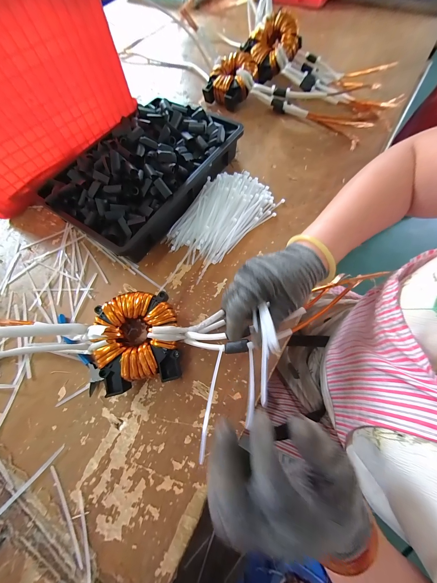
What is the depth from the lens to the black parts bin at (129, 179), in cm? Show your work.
Edge pixels: (200, 106), (85, 233)
Physical span across the line of sight ≈ 34.0 cm
Span in pixels = √((200 − 85)² + (233 − 106)²) = 171 px
Focal length ≈ 210 px
Distance = focal length × physical span / span in pixels = 210 × 34.0 / 171 = 41.8 cm
